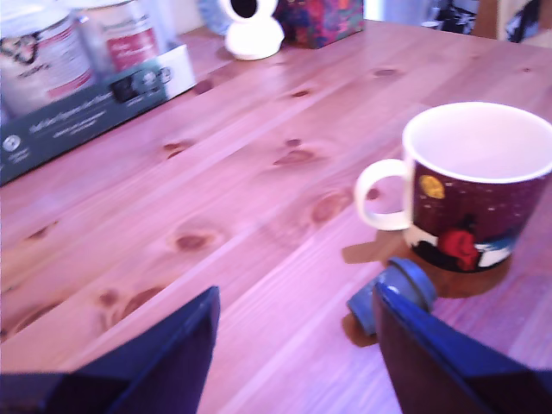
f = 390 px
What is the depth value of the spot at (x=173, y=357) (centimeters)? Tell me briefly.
The distance between the lens and the spot at (x=173, y=357) is 9.5 centimeters.
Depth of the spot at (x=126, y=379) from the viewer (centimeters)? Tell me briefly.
The spot at (x=126, y=379) has a depth from the camera of 7.6 centimeters.
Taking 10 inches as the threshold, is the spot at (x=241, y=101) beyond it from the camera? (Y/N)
Y.
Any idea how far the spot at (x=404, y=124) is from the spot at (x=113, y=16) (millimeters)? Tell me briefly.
The spot at (x=113, y=16) lies at a distance from the spot at (x=404, y=124) of about 323 millimeters.
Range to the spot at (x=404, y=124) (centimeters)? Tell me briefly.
Seen from the camera, the spot at (x=404, y=124) lies at a depth of 39.3 centimeters.
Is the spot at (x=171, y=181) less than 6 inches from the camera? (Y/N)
N.
